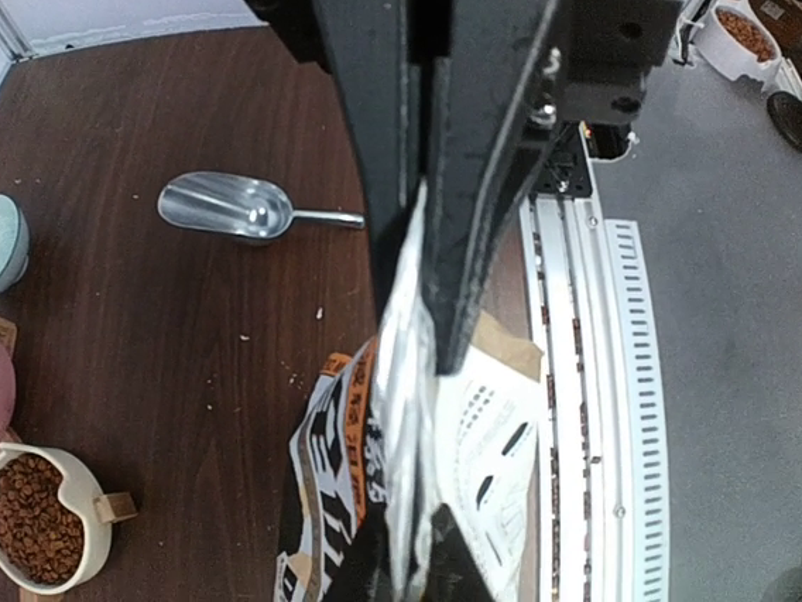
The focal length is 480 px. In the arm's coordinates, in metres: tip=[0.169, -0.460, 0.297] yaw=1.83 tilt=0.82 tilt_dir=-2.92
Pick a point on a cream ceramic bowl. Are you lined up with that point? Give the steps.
Cream ceramic bowl: pixel (78, 489)
Spot straight below the gripper: (408, 524)
Error right in the picture ~ -0.246 m
Error up in the picture ~ -0.032 m (as if seen from straight overhead; perspective puts the point's pixel above the landing spot)
Picture right, in the arm's axes = (cos(yaw), sin(yaw)) = (cos(1.83), sin(1.83)) = (-0.256, 0.967)
Picture up, in the arm's axes = (-sin(yaw), cos(yaw)) = (-0.967, -0.256)
Move = error right * picture right + error up * picture up = -0.246 * (-0.256, 0.967) + (-0.032) * (-0.967, -0.256) = (0.094, -0.230) m
Goal = tip + move = (0.169, -0.460) + (0.094, -0.230) = (0.263, -0.690) m
Length of the move = sqrt(0.094**2 + (-0.230)**2) = 0.248 m
Lined up (within 0.02 m)? 0.248 >= 0.02, so no
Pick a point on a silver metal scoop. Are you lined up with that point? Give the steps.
Silver metal scoop: pixel (252, 209)
Spot straight below the gripper: (408, 524)
Error right in the picture ~ -0.125 m
Error up in the picture ~ 0.213 m
Picture right, in the arm's axes = (cos(yaw), sin(yaw)) = (cos(1.83), sin(1.83)) = (-0.256, 0.967)
Picture up, in the arm's axes = (-sin(yaw), cos(yaw)) = (-0.967, -0.256)
Move = error right * picture right + error up * picture up = -0.125 * (-0.256, 0.967) + 0.213 * (-0.967, -0.256) = (-0.174, -0.175) m
Goal = tip + move = (0.169, -0.460) + (-0.174, -0.175) = (-0.005, -0.635) m
Length of the move = sqrt((-0.174)**2 + (-0.175)**2) = 0.247 m
Lined up (within 0.02 m)? 0.247 >= 0.02, so no
